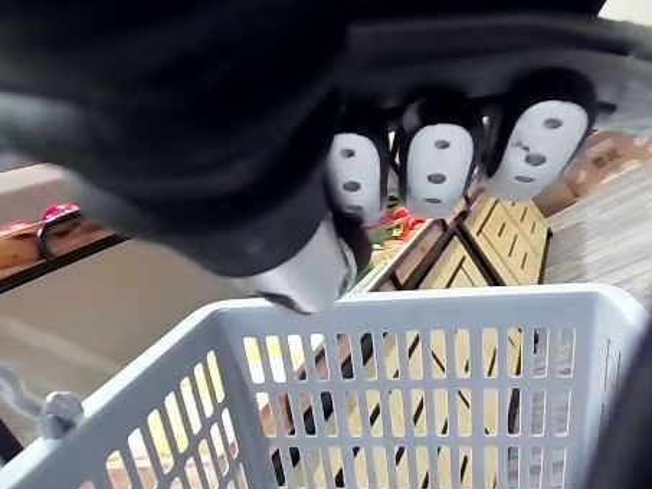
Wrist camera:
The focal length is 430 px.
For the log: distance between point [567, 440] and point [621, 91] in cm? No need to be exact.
26

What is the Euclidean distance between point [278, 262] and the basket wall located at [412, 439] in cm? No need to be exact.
28

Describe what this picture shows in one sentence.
A black robotic hand with pale fingertip pads hovers over a light grey plastic basket with slotted walls, with wooden crate-like panels and what looks like colourful produce in the background.

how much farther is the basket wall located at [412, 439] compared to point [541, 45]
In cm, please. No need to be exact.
25

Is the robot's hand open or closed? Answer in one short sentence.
The hand looks partly open, with a gap between the thumb and some of the fingers.

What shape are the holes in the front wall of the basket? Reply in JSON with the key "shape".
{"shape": "rounded rectangle"}

